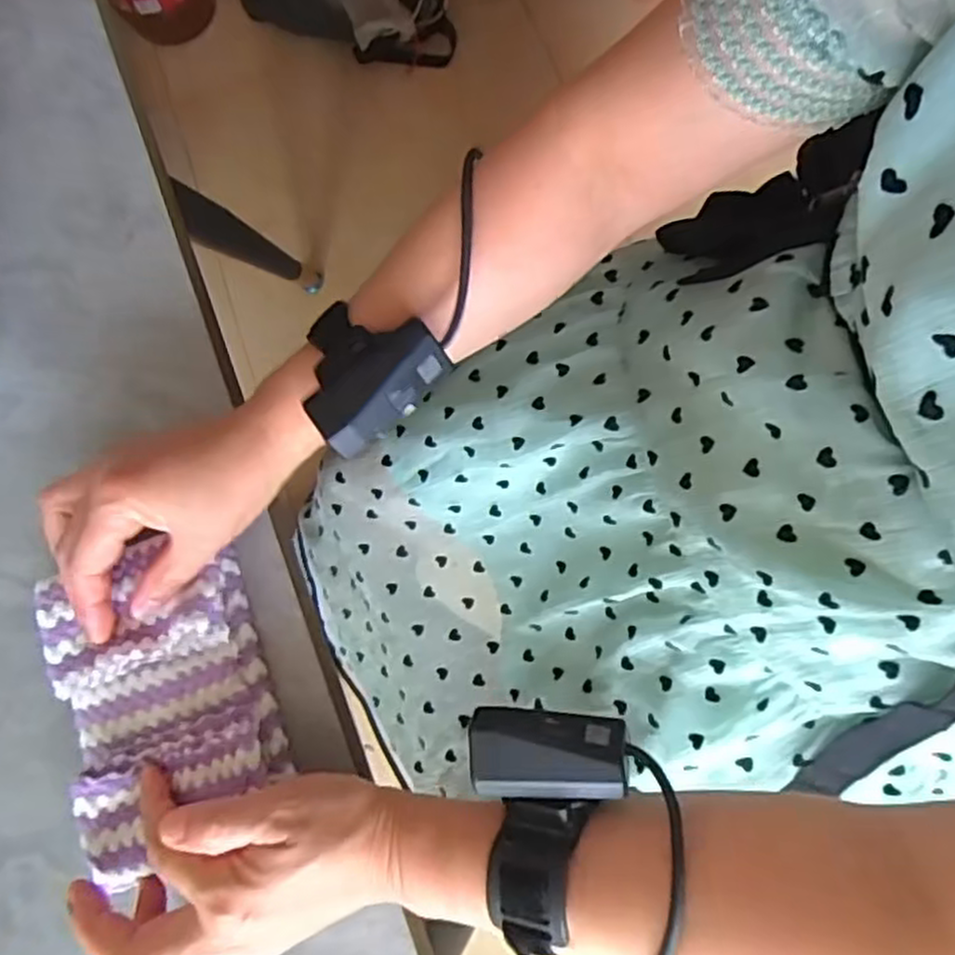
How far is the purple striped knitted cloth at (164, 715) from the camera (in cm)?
37.3
